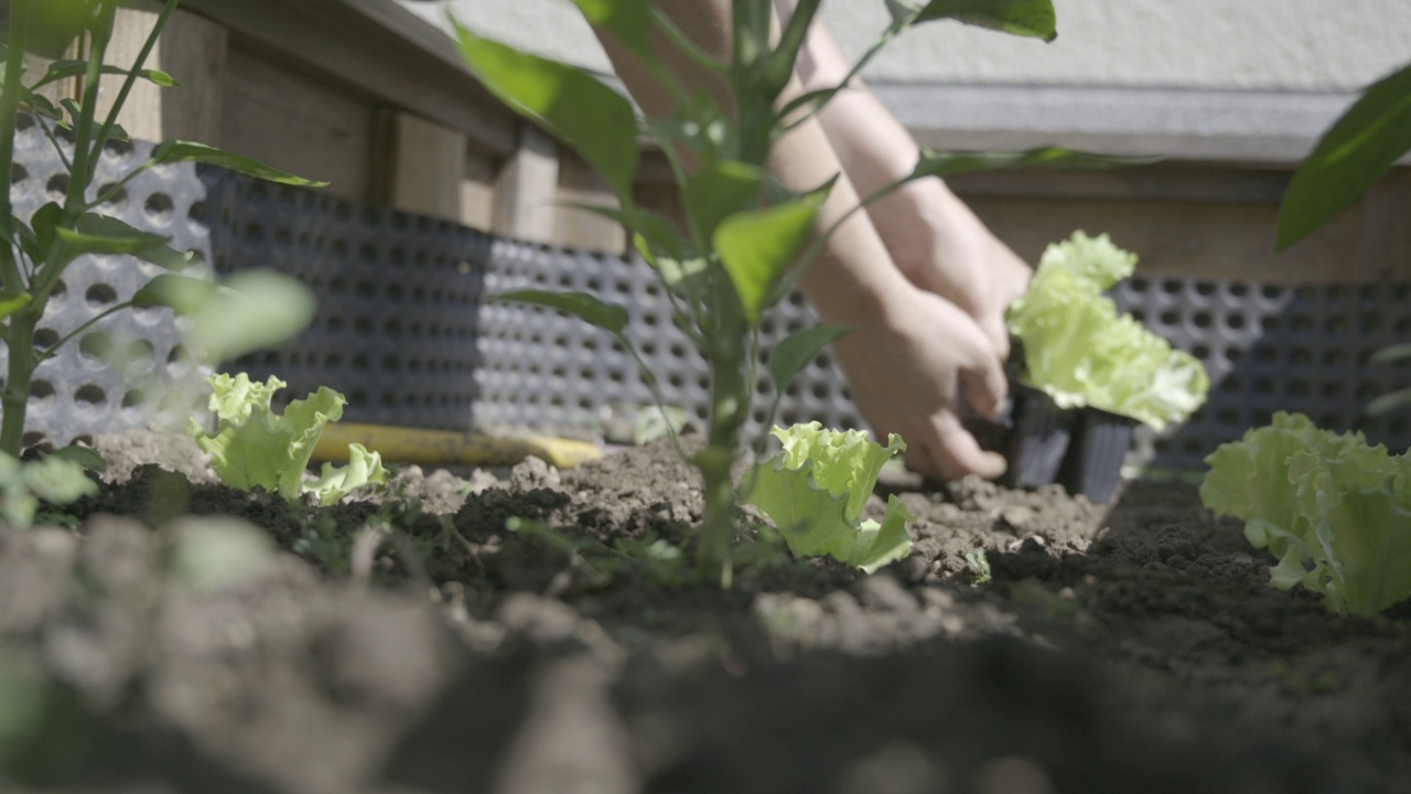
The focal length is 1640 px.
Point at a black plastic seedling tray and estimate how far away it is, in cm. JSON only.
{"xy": [1057, 443], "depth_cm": 91.1}
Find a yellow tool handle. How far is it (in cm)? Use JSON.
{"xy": [449, 448], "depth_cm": 89.8}
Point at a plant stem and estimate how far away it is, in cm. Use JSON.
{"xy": [721, 452], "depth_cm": 52.8}
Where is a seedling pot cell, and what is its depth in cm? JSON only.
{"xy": [1036, 438], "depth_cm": 90.6}
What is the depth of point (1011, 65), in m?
1.299
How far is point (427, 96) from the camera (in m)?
1.074
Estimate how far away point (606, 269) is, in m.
1.147
